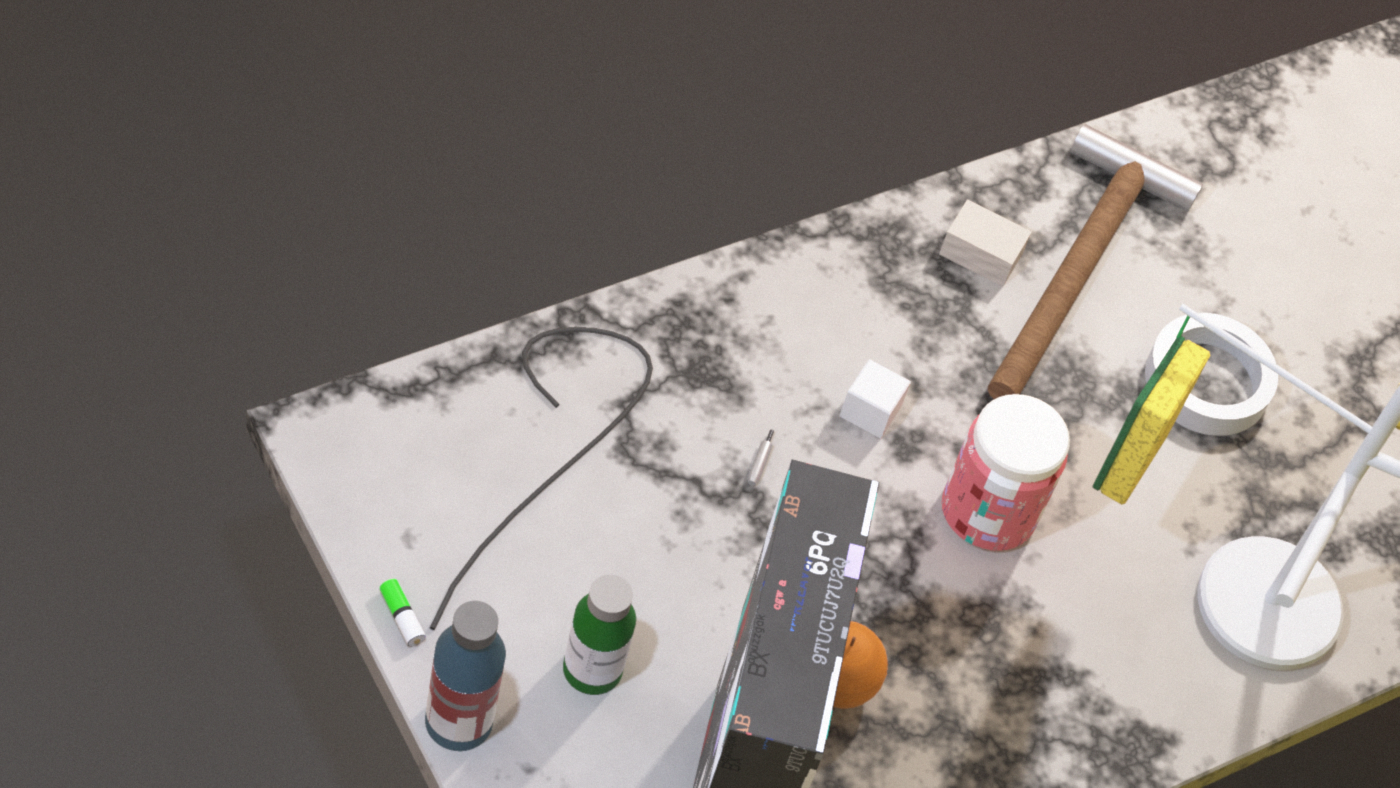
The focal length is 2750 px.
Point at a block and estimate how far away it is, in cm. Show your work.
Location: (874, 398)
Opposite edges: (859, 426), (889, 371)
Span in the image = sqrt((889 - 859)^2 + (426 - 371)^2) = 63 px
Actual span: about 4.8 cm
Distance = focal length * actual span / span in the image = 2750 * 4.8 / 63 = 209.5 cm
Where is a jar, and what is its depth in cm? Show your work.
Location: (1006, 472)
Opposite edges: (972, 543), (1039, 400)
Span in the image = sqrt((1039 - 972)^2 + (543 - 400)^2) = 158 px
Actual span: about 12.3 cm
Distance = focal length * actual span / span in the image = 2750 * 12.3 / 158 = 214.1 cm
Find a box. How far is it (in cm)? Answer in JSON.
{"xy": [790, 636], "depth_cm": 165.8}
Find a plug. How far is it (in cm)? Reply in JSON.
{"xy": [760, 460], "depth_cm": 208.4}
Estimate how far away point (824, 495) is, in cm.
171.8
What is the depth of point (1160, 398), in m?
1.898
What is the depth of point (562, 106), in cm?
309.7
